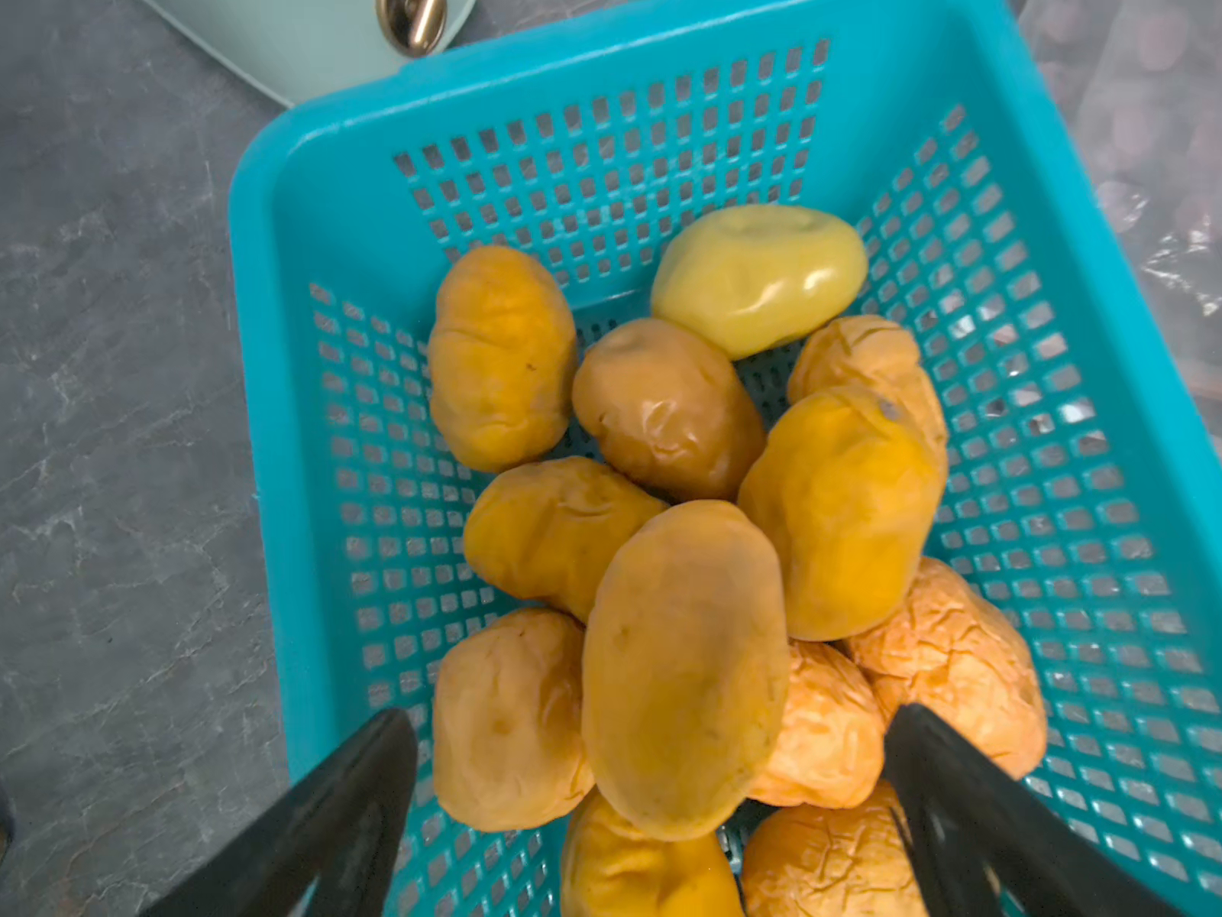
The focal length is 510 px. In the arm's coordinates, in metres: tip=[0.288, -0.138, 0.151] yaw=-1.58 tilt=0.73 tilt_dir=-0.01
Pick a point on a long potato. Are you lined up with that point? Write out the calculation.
Long potato: pixel (684, 666)
Going straight down, the gripper lands at: (648, 714)
Gap right in the image ~ 0.009 m
Gap up in the image ~ 0.011 m
Image right, in the arm's axes = (cos(yaw), sin(yaw)) = (cos(-1.58), sin(-1.58)) = (-0.009, -1.000)
Image up, in the arm's axes = (-sin(yaw), cos(yaw)) = (1.000, -0.009)
Move = gap right * image right + gap up * image up = 0.009 * (-0.009, -1.000) + 0.011 * (1.000, -0.009) = (0.011, -0.009) m
New position = tip + move = (0.288, -0.138) + (0.011, -0.009) = (0.299, -0.147) m
Length of the move = sqrt(0.011**2 + (-0.009)**2) = 0.014 m
Lined up (within 0.02 m)? 0.014 < 0.02, so yes
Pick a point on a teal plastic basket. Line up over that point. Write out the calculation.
Teal plastic basket: pixel (259, 411)
Going straight down, the gripper lands at: (648, 714)
Gap right in the image ~ -0.118 m
Gap up in the image ~ 0.079 m
Image right, in the arm's axes = (cos(yaw), sin(yaw)) = (cos(-1.58), sin(-1.58)) = (-0.009, -1.000)
Image up, in the arm's axes = (-sin(yaw), cos(yaw)) = (1.000, -0.009)
Move = gap right * image right + gap up * image up = -0.118 * (-0.009, -1.000) + 0.079 * (1.000, -0.009) = (0.080, 0.117) m
New position = tip + move = (0.288, -0.138) + (0.080, 0.117) = (0.368, -0.021) m
Length of the move = sqrt(0.080**2 + 0.117**2) = 0.142 m
Lined up already (within 0.02 m)? 0.142 >= 0.02, so no
